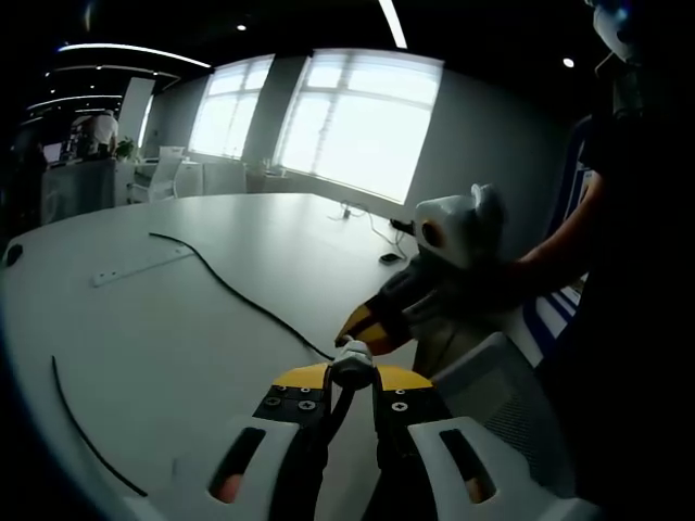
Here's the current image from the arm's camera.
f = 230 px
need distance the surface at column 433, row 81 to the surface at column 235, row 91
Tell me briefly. Roughly 3.39 metres.
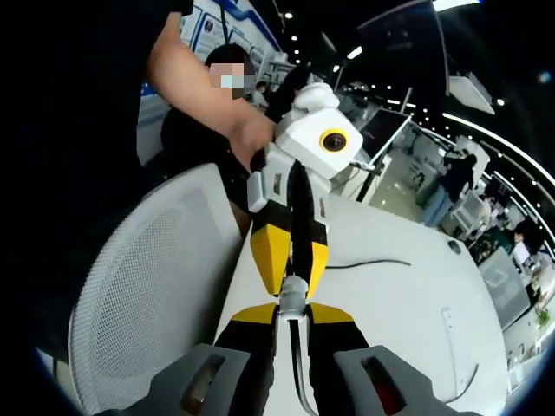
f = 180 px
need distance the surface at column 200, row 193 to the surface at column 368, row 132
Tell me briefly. Roughly 0.73 metres.
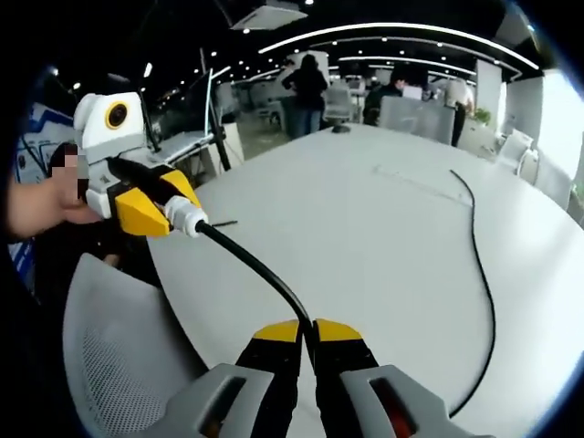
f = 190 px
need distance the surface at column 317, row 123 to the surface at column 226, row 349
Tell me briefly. Roughly 2.97 metres.
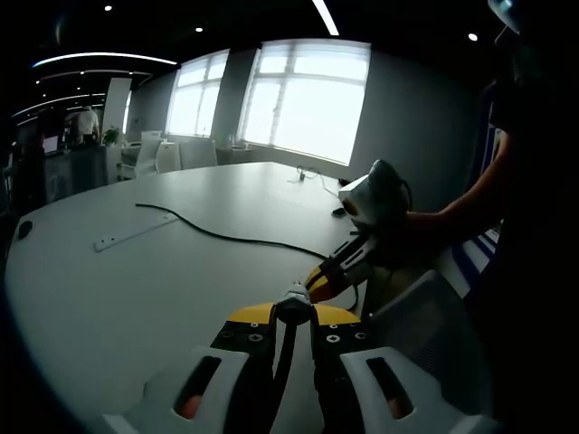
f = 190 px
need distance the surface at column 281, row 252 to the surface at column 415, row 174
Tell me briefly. Roughly 2.08 metres.
